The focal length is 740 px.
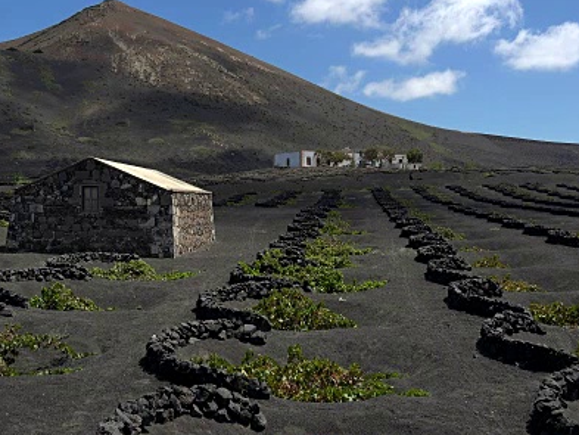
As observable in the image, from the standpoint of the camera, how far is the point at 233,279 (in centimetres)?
2638

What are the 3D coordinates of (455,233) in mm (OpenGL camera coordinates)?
(9874, -965, -43861)

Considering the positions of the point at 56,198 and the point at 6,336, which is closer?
the point at 6,336

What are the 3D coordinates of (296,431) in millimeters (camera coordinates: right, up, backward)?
(117, -3380, -11682)

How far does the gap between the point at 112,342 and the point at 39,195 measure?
61.1ft

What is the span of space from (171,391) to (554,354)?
27.0ft

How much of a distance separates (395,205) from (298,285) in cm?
4131

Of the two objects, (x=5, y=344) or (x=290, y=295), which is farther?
(x=290, y=295)

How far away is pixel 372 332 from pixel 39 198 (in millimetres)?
21049

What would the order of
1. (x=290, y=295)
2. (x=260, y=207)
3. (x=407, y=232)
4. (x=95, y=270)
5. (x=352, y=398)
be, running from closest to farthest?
1. (x=352, y=398)
2. (x=290, y=295)
3. (x=95, y=270)
4. (x=407, y=232)
5. (x=260, y=207)

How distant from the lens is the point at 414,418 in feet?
40.4

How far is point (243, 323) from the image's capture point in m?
18.6

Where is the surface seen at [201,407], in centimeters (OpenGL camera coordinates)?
(-141, -303, -1181)

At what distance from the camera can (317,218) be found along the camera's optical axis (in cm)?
5336

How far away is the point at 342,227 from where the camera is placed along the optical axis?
159ft

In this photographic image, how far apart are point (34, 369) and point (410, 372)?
7.90m

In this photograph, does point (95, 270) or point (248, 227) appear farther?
point (248, 227)

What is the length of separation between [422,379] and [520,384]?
1.94m

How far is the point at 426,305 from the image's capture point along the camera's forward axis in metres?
22.6

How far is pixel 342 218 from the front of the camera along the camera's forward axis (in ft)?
184

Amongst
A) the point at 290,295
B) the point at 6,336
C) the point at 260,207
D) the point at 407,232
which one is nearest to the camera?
the point at 6,336

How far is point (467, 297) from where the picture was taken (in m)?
21.8

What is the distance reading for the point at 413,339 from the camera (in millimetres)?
17963
